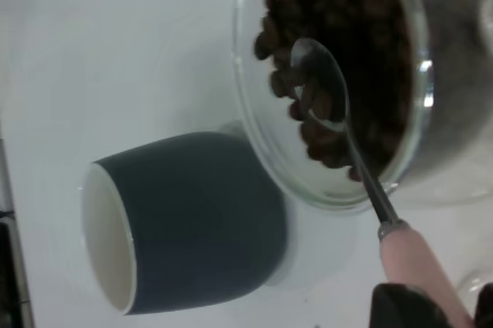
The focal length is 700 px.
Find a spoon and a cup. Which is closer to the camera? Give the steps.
Spoon: pixel (411, 264), depth: about 14.4 cm
Cup: pixel (183, 213), depth: about 33.7 cm
Compare the depths: 14.4 < 33.7
Answer: spoon
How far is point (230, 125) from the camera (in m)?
0.409
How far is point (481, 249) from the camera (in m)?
0.261
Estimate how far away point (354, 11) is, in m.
0.200
